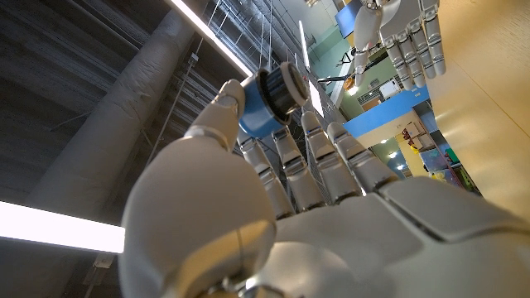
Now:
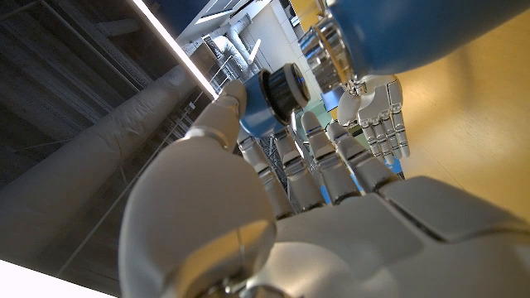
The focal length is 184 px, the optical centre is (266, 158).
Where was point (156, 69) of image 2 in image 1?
[150, 20]
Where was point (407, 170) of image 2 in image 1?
[436, 95]
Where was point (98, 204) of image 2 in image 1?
[133, 166]
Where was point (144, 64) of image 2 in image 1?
[136, 16]
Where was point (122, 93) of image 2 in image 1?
[124, 54]
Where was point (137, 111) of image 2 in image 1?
[142, 72]
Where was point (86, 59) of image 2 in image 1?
[77, 22]
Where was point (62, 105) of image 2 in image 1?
[73, 78]
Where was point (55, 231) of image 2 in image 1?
[106, 192]
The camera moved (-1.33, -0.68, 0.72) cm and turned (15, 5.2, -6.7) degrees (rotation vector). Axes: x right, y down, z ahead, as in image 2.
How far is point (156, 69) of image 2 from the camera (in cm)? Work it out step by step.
In image 1: (150, 20)
Lens distortion: small, but non-square pixels can throw off triangulation
Estimated depth ~ 358.5 cm
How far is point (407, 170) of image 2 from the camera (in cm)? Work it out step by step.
In image 1: (436, 95)
Lens distortion: small
Corrected for the turn = (436, 95) rotated by (-15, -5.2, 6.7) degrees = (405, 165)
Shift in y = 165 - 170 = -5 px, too small to triangulate
Estimated depth ~ 102.9 cm
